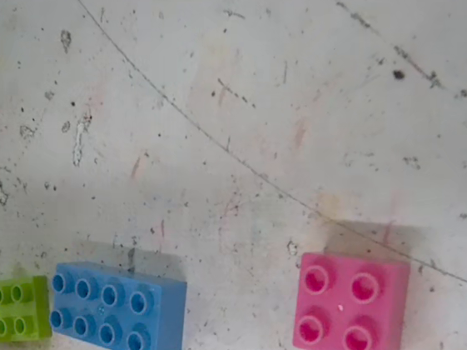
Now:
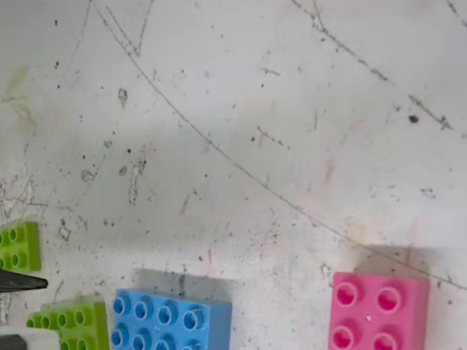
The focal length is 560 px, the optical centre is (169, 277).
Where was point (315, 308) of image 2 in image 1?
[279, 291]
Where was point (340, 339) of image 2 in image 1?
[308, 330]
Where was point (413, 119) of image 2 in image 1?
[398, 75]
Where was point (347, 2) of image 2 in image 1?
out of view
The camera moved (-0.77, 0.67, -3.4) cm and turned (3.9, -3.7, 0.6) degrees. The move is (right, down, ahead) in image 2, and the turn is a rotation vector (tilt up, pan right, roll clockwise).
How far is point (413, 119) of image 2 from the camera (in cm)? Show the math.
Match in image 1: (398, 75)
Lens distortion: small, but non-square pixels can throw off triangulation
Depth ~ 22.4 cm
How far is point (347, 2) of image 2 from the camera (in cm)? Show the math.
Match in image 1: out of view, so can't triangulate
Depth ~ 24.1 cm
